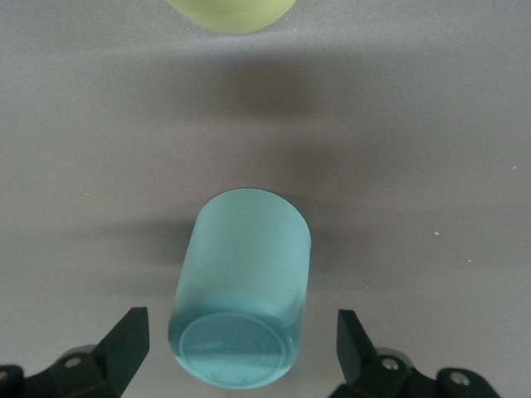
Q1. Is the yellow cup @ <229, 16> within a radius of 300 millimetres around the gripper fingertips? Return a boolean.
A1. True

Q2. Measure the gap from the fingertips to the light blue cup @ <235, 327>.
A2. 40 millimetres.

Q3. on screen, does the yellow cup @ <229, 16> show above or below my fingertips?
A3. Above.

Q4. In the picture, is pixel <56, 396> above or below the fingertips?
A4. Below.

